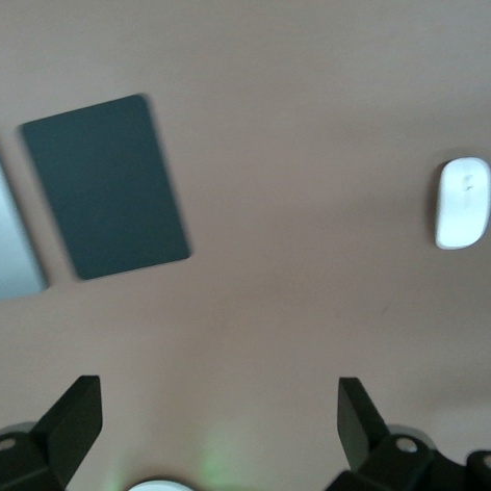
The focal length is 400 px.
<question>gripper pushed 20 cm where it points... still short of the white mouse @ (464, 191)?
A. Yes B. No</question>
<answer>A. Yes</answer>
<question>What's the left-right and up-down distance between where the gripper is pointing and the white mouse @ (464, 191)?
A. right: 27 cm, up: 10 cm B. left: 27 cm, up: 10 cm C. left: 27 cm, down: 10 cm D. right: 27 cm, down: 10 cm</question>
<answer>A. right: 27 cm, up: 10 cm</answer>
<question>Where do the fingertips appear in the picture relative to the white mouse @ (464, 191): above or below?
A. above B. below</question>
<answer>B. below</answer>
